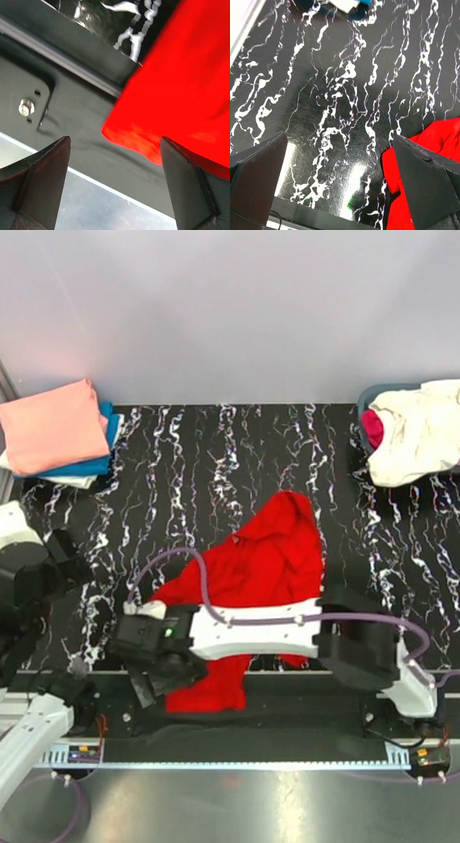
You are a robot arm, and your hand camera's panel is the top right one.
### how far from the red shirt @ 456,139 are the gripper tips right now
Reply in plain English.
Straight-line range from the fingertips to the red shirt @ 456,139: 338 mm.

